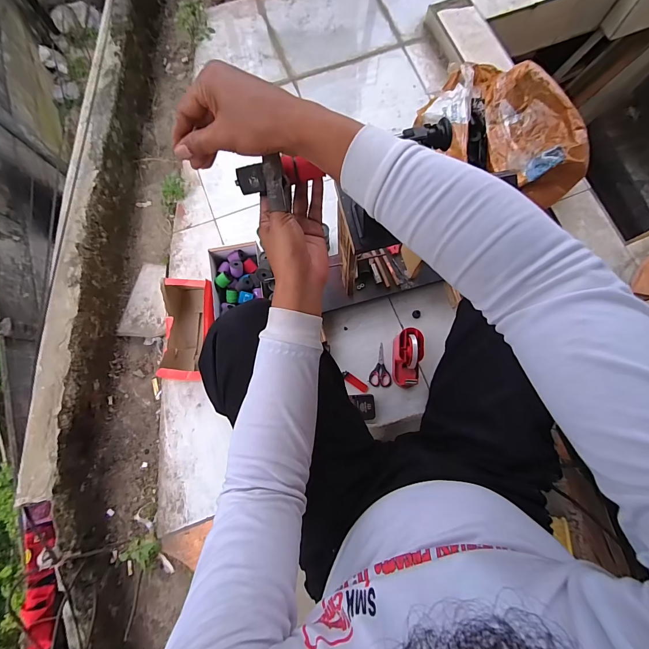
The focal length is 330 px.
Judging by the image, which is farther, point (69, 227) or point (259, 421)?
point (69, 227)

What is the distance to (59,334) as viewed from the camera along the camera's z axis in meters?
0.847

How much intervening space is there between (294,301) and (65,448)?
0.780m

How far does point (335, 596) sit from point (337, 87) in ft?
4.404

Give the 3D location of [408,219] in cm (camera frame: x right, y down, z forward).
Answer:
(7.6, -9.4, 29.5)

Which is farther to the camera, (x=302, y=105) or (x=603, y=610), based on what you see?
(x=302, y=105)

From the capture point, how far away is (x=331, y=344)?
921 mm

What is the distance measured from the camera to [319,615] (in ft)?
0.964

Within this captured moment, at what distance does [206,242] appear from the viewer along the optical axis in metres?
1.010

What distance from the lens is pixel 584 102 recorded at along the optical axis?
168.3 centimetres

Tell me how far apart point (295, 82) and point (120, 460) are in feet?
4.283

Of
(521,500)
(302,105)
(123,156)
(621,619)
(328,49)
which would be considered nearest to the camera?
(621,619)

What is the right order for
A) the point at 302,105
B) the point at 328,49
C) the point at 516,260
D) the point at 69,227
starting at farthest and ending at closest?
the point at 328,49 > the point at 69,227 > the point at 302,105 > the point at 516,260

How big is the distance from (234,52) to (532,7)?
102.2 centimetres

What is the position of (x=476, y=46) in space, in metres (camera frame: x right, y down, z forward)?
(0.502, -0.902, 1.084)

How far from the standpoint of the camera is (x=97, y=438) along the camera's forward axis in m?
0.893

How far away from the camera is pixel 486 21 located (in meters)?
1.126

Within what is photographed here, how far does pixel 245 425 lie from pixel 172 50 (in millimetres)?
1483

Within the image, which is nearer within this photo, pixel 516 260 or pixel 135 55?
pixel 516 260

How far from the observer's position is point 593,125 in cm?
181.6

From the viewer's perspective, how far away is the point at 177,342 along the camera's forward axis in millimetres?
930

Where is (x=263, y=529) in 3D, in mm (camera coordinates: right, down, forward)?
(-61, 210, 329)

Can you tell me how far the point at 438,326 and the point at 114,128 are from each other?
112.5 centimetres
